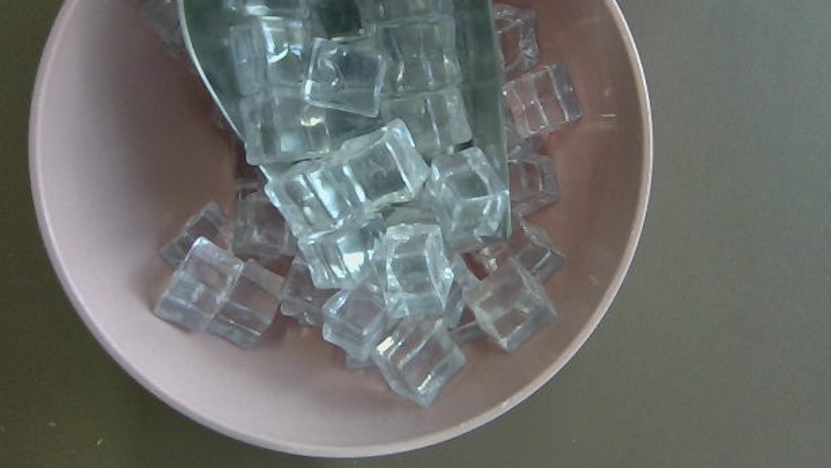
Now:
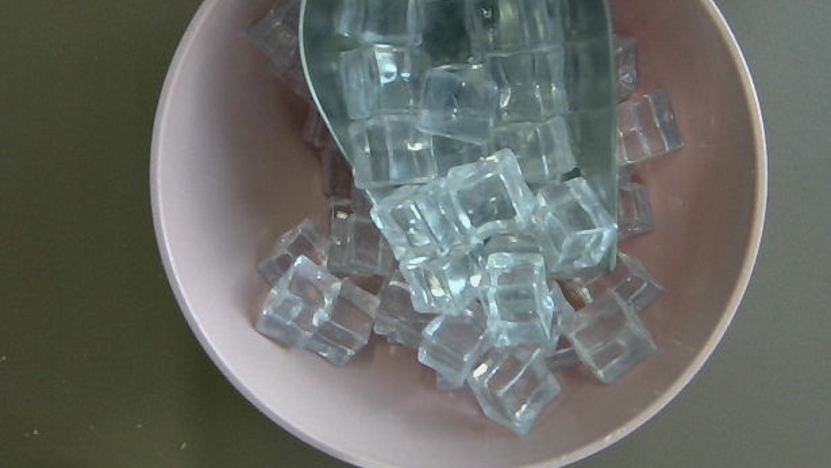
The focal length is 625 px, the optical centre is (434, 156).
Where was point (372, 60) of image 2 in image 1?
[260, 33]
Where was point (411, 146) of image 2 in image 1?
[305, 121]
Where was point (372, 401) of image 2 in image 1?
[279, 381]
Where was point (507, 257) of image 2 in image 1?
[408, 230]
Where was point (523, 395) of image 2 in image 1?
[427, 367]
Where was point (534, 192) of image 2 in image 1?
[428, 163]
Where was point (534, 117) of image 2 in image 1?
[426, 87]
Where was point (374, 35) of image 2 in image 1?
[262, 8]
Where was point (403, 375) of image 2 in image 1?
[314, 356]
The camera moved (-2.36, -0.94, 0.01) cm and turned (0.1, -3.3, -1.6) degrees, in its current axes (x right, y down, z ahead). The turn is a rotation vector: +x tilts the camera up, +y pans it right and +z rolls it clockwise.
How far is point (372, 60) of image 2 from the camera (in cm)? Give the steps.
Match in image 1: (260, 33)
Lens distortion: small
With the camera's turn undone = (260, 33) rotated by (-0.1, 3.3, 1.6) degrees = (302, 32)
Shift in x = 302 - 372 = -70 px
Pixels from centre = 302 - 434 = -132 px
Depth = (focal length × move right - pixels from centre × move ahead) / shift = (625 × (-2.36) - (-132) × 0.01) / (-70) = (-1475 - (-1.32)) / (-70) = -1473.68 / (-70) = 21.1 cm
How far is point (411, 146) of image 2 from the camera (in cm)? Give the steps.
Match in image 1: (305, 121)
Lens distortion: small
With the camera's turn undone = (305, 121) rotated by (-0.1, 3.3, 1.6) degrees = (343, 119)
Shift in x = 343 - 411 = -68 px
Pixels from centre = 343 - 434 = -91 px
Depth = (focal length × move right - pixels from centre × move ahead) / shift = (625 × (-2.36) - (-91) × 0.01) / (-68) = (-1475 - (-0.91)) / (-68) = -1474.09 / (-68) = 21.7 cm
